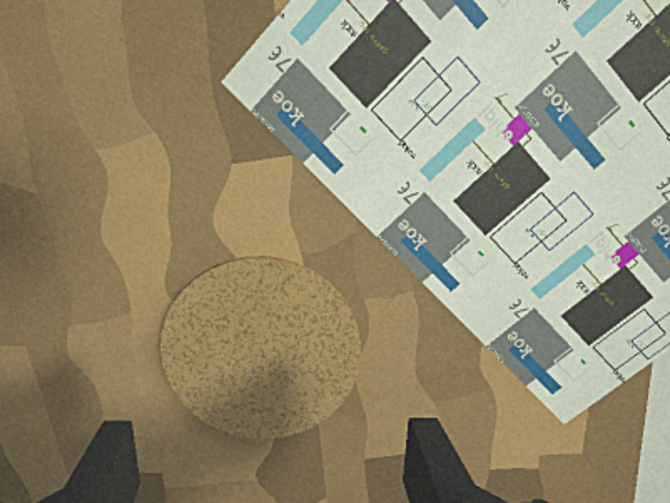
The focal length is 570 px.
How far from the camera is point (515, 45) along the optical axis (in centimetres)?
21.8

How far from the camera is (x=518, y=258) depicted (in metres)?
0.242

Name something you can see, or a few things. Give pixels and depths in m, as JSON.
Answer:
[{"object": "coaster", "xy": [261, 346], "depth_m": 0.241}]

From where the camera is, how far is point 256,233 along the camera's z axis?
0.231 metres

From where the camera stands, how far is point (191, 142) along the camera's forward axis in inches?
8.62

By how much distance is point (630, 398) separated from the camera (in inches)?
10.42

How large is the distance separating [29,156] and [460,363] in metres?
0.199

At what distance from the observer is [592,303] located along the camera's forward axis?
250 millimetres

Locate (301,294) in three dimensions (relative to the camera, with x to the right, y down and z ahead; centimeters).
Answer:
(-1.4, 1.8, 23.6)

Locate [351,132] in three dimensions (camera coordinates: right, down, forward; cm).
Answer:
(0.5, -4.4, 22.2)

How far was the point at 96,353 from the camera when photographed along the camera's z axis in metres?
0.241

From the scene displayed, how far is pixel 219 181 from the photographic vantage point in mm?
224
